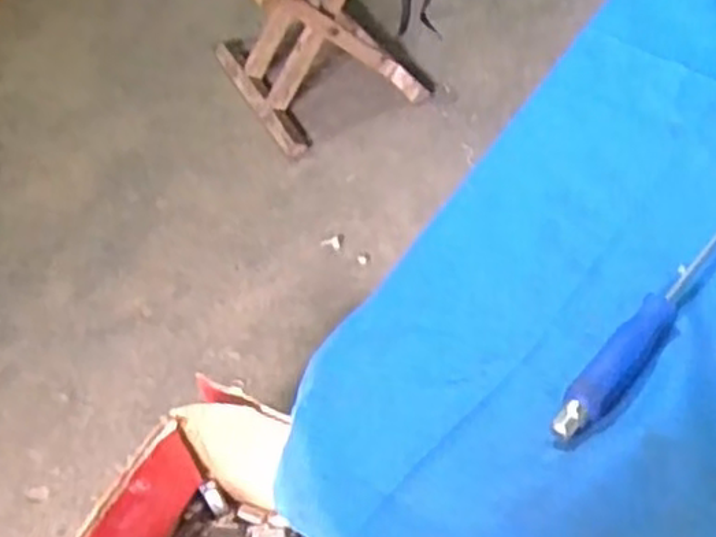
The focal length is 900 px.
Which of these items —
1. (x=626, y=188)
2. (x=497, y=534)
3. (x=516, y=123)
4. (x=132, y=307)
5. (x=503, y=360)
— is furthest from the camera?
(x=132, y=307)

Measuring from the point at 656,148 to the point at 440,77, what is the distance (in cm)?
105.2

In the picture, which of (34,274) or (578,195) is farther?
(34,274)

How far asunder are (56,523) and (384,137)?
760mm

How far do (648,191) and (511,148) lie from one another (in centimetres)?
8.7

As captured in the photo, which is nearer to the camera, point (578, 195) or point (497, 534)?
point (497, 534)

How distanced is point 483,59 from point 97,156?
0.681 meters

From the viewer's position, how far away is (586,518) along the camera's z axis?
1.263ft

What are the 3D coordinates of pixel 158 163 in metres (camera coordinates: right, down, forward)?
(-0.327, -0.172, 1.487)

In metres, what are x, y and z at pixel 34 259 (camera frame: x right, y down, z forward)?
(-0.482, -0.014, 1.371)

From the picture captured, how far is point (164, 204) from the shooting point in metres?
1.428

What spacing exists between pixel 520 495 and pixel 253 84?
1.262 metres

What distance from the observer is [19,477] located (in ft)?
3.722

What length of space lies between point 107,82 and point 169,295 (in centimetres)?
53.5

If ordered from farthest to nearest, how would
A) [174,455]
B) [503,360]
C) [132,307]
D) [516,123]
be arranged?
1. [132,307]
2. [174,455]
3. [516,123]
4. [503,360]

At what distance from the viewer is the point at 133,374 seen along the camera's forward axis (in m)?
1.237

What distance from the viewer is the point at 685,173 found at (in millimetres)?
517

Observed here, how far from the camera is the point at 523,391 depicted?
1.415ft

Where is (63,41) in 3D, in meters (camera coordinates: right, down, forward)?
(-0.569, -0.439, 1.752)

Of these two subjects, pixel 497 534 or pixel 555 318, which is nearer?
pixel 497 534

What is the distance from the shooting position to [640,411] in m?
0.411

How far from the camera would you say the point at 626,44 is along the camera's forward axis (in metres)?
0.593

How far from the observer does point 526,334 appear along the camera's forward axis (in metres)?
0.454
